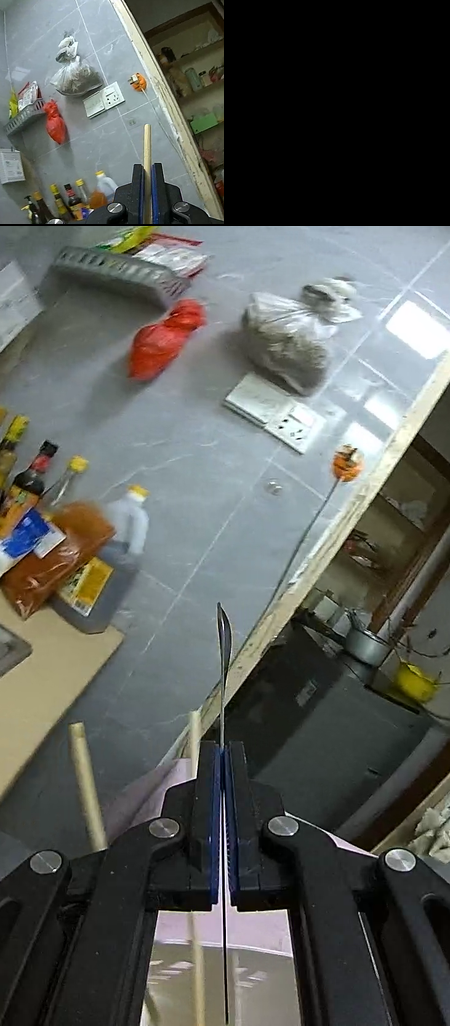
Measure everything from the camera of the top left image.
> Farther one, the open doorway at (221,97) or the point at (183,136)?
the open doorway at (221,97)
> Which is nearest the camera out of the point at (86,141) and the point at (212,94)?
the point at (86,141)
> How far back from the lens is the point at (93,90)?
0.784 metres
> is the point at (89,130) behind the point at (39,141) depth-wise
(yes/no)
no
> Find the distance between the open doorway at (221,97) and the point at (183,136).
1.417 metres
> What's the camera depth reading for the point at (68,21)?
0.877 metres
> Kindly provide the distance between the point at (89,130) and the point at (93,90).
0.164 metres
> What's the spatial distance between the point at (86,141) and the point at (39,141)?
0.296 metres
